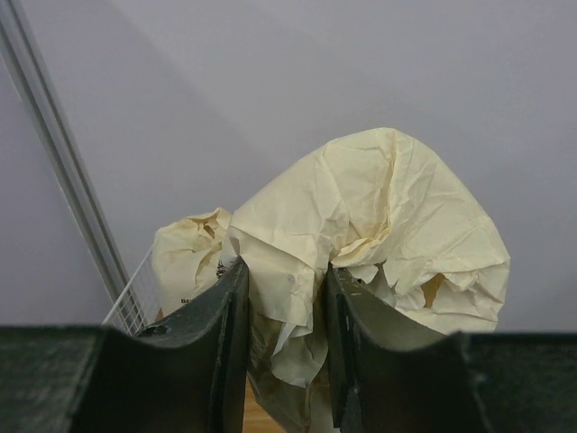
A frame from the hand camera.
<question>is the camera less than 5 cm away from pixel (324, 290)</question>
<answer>no</answer>
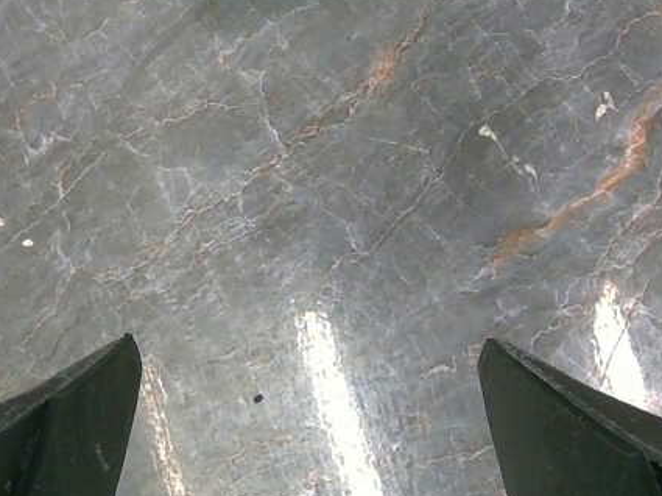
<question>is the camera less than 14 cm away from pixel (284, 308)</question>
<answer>no</answer>
